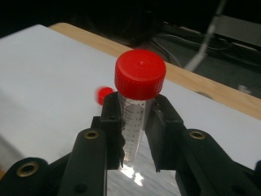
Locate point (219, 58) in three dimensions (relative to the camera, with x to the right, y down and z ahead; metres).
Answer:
(0.847, -0.378, 1.756)

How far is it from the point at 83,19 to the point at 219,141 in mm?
1597

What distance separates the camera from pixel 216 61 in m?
1.71

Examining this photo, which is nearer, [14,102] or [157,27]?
[14,102]

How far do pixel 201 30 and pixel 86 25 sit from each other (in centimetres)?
130.0

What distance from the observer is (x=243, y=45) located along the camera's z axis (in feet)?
6.19

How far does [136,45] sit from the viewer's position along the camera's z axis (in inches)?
69.48

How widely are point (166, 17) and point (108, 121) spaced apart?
2316mm

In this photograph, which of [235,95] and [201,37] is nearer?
[235,95]

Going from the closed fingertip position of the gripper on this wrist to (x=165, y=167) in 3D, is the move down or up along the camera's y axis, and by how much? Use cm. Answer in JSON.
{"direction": "down", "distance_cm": 2.5}

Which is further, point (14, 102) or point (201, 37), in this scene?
point (201, 37)

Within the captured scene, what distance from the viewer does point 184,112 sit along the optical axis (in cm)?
35.3

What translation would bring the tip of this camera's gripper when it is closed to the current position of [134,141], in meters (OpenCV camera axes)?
(0.002, 0.017, -0.014)

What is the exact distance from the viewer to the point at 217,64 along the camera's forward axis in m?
1.68

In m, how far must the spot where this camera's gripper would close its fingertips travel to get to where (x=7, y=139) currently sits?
0.26

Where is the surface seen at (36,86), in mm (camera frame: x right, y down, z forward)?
(-200, -25, 364)

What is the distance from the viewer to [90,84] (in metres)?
0.38

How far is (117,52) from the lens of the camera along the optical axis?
1.717 ft

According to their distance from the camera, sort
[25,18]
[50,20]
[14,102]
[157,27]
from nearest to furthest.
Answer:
[14,102] < [25,18] < [50,20] < [157,27]

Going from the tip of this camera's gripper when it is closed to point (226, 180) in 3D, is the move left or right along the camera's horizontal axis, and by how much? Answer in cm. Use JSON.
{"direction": "right", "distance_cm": 2.5}

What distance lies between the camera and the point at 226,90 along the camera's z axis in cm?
44.3

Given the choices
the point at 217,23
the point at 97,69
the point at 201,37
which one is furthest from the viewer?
the point at 201,37

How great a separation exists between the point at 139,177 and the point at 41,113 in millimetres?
208

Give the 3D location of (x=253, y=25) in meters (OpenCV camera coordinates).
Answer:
(0.915, -0.544, 1.388)

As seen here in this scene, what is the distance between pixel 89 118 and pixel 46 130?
0.246 ft

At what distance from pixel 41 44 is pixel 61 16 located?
1.10 m

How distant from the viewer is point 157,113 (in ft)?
0.27
